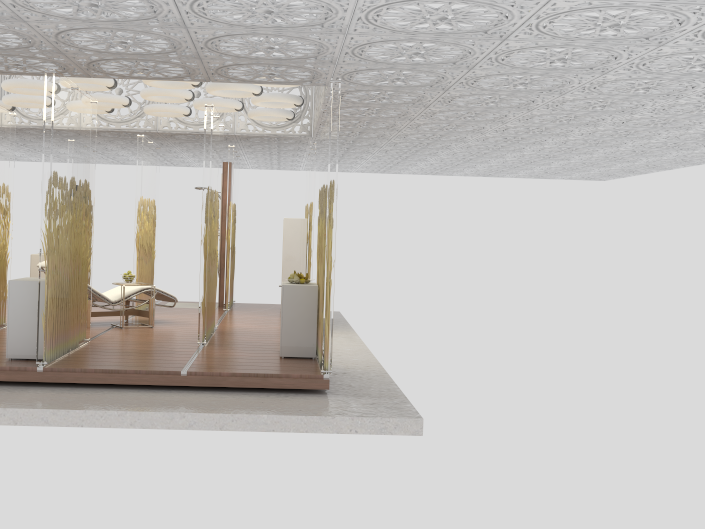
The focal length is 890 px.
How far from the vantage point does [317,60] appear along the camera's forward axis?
311 inches

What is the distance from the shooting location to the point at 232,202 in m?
13.8

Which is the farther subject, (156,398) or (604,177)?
(604,177)

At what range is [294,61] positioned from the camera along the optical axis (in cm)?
796

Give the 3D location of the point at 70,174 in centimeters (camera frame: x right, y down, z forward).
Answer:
(-268, -85, 829)

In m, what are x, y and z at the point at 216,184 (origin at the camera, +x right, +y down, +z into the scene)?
(-1.59, -0.93, 10.25)

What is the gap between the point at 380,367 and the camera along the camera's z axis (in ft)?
31.4

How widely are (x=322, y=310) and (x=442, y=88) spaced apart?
286 cm

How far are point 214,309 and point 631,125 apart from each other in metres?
5.90

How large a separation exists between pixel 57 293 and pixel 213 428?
2.23 meters

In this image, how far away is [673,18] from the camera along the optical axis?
619 centimetres

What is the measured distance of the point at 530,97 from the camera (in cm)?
967

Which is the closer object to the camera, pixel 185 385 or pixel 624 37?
pixel 624 37

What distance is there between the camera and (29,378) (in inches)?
298

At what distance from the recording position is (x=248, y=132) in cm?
1401

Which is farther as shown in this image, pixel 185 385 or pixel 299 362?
pixel 299 362

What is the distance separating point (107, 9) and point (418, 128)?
22.7ft

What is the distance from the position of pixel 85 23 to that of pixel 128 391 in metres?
3.08

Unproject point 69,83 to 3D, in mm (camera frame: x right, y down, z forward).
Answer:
(-2641, -1689, 8110)

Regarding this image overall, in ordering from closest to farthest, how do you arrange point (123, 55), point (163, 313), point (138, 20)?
point (138, 20), point (123, 55), point (163, 313)

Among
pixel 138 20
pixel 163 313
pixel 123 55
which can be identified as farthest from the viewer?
pixel 163 313

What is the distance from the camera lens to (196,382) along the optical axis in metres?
7.68

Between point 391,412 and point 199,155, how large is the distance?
11.8m
